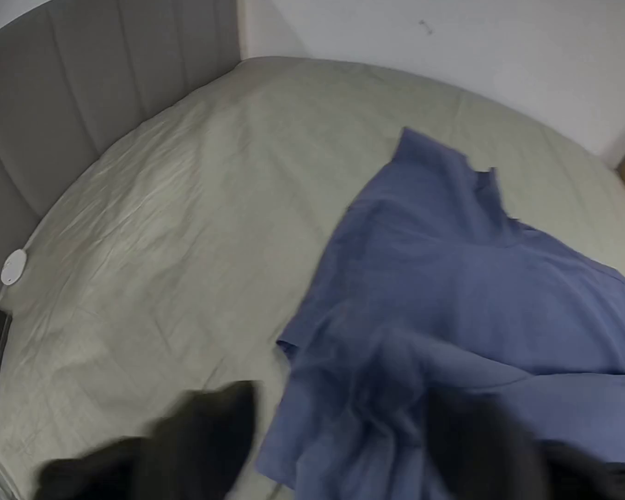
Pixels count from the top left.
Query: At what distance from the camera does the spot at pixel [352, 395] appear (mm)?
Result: Approximately 156 millimeters.
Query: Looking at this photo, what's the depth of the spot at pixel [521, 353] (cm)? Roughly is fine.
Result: Approximately 17 centimeters.
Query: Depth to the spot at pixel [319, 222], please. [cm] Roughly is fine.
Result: Approximately 26 centimeters.
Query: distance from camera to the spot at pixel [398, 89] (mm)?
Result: Approximately 531 millimeters.
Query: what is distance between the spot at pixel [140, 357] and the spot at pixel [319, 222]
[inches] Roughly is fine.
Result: Approximately 8 inches.
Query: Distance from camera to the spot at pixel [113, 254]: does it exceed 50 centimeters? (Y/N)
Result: N.
